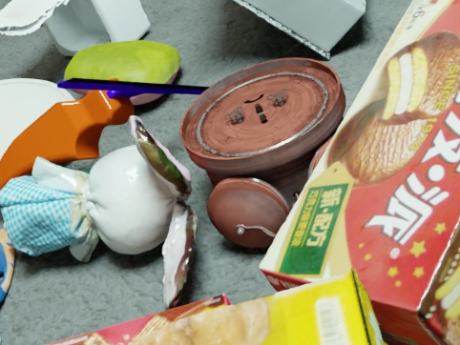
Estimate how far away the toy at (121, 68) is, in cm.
83.2
